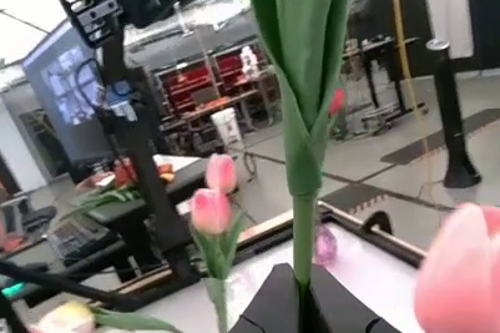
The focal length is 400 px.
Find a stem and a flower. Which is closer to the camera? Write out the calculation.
Stem: pixel (303, 205), depth ≈ 10.0 cm
Flower: pixel (221, 171), depth ≈ 48.0 cm
Comparison: 10.0 < 48.0
Answer: stem
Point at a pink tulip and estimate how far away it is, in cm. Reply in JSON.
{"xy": [475, 271], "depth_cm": 11.8}
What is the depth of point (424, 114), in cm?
494.2
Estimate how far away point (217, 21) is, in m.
5.559
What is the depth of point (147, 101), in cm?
75.2
